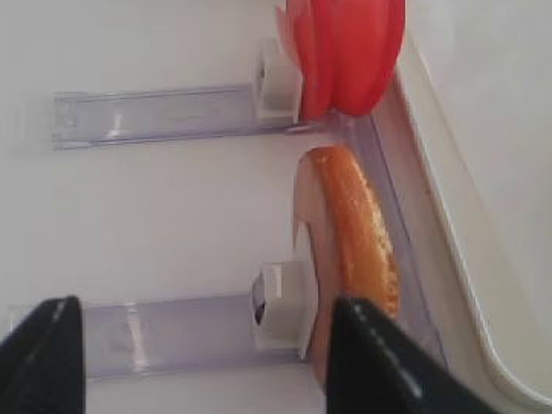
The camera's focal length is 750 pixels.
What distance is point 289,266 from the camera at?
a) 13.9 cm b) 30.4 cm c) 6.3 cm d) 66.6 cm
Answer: b
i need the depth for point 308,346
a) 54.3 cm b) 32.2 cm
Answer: b
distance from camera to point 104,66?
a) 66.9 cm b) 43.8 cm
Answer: b
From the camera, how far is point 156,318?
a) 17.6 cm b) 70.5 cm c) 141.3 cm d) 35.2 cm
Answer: d
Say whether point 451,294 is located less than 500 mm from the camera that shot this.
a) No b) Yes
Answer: b
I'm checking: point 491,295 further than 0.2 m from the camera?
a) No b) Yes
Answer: b
